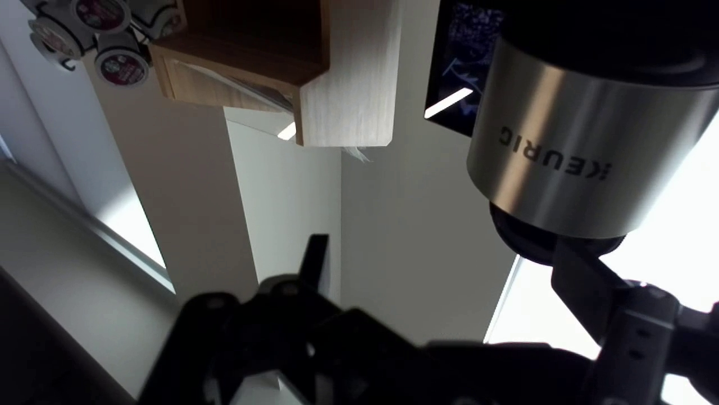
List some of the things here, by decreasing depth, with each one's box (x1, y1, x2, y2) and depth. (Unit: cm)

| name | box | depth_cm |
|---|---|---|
| coffee pod | [95, 30, 150, 88] | 44.6 |
| coffee pod | [28, 3, 94, 60] | 41.4 |
| wooden box | [150, 0, 401, 146] | 34.2 |
| dark framed picture | [425, 0, 504, 137] | 34.0 |
| silver Keurig coffee maker | [467, 2, 719, 264] | 19.7 |

